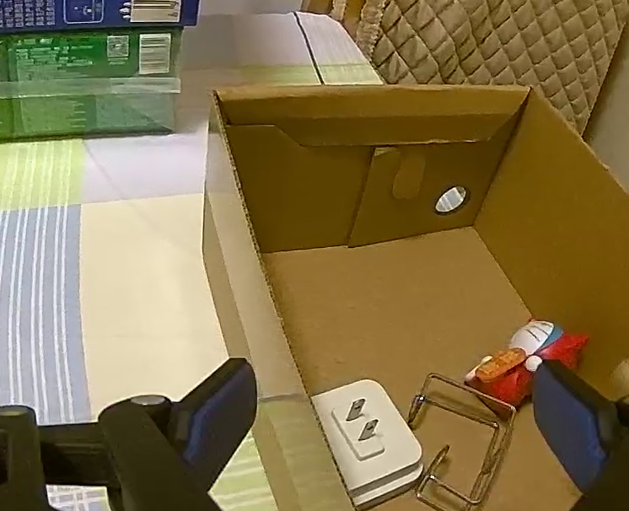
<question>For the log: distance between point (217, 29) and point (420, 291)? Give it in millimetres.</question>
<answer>approx 372 millimetres</answer>
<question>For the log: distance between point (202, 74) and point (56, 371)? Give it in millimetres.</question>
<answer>approx 326 millimetres</answer>
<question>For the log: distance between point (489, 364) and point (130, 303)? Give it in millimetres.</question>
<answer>approx 219 millimetres</answer>
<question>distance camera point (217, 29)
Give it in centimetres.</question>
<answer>Close to 62.4 centimetres.</answer>
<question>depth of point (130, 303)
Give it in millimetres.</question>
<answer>It's roughly 379 millimetres from the lens.</answer>
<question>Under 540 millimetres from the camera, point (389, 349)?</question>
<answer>yes</answer>
